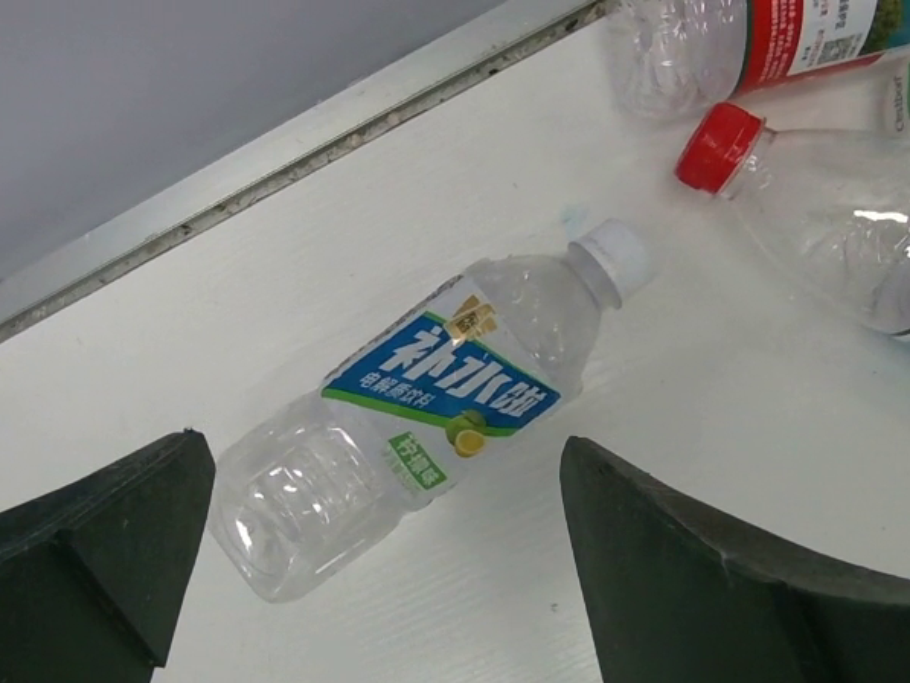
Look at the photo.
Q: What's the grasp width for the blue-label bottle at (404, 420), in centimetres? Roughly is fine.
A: About 6 centimetres across.
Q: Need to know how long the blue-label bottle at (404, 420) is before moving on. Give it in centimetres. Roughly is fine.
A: It comes to about 20 centimetres.
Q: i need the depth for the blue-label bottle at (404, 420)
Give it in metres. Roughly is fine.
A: 0.24 metres, roughly.
